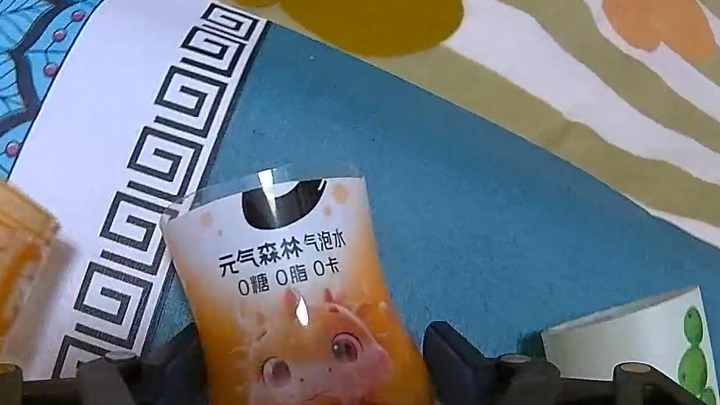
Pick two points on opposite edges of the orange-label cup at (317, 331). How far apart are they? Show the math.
True span ≈ 4.7 cm
Edge pixels: (205, 359), (397, 312)
Apparent span = √((397 - 205)² + (359 - 312)²) = 198 px
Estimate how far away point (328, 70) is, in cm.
21.3
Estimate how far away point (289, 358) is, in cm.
11.7
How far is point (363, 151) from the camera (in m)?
0.200
